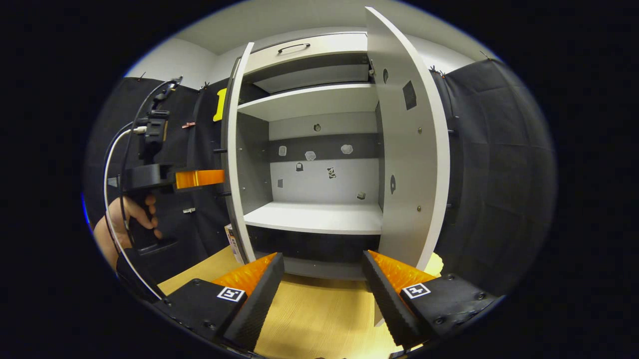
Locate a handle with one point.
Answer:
(294,46)

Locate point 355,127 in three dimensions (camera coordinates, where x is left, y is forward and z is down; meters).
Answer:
(-0.142, 0.602, -0.259)

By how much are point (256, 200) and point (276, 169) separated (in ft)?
0.634

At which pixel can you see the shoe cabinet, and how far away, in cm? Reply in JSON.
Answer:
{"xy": [314, 217], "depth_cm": 51.8}

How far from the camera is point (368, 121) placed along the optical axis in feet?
1.915

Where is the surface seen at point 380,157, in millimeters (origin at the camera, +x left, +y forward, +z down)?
(-215, 537, -106)

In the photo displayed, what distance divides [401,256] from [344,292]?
0.414m

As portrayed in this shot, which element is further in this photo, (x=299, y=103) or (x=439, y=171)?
(x=299, y=103)

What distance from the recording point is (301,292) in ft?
1.491

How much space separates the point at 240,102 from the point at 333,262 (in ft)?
2.473

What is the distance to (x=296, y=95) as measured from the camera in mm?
415

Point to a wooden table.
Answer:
[319,319]

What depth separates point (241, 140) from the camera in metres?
0.514

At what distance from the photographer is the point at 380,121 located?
470 mm

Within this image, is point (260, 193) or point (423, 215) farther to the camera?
point (260, 193)

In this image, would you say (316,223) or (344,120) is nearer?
(316,223)

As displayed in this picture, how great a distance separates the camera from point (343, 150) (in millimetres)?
632

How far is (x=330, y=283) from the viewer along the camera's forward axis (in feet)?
1.641

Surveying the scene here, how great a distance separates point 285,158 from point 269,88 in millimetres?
404

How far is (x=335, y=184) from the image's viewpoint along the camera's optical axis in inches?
26.22
